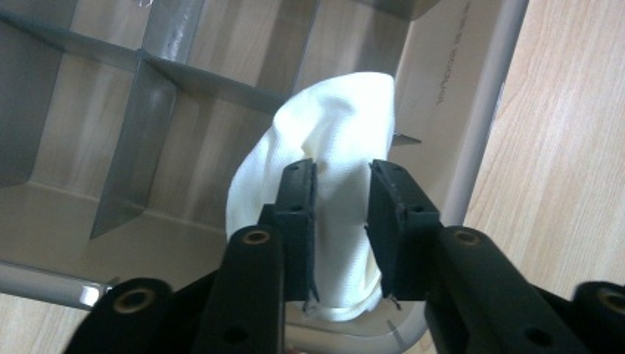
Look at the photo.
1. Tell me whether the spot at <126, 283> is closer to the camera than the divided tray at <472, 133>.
Yes
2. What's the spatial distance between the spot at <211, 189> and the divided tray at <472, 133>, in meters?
Estimated: 0.130 meters.
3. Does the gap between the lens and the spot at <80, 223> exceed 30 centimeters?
No
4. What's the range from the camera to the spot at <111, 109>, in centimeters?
Somewhere near 16.7 centimeters.
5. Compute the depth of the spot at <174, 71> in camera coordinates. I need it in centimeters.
Somewhere near 13.4 centimeters.
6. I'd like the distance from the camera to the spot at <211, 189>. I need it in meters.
Its depth is about 0.175 meters.
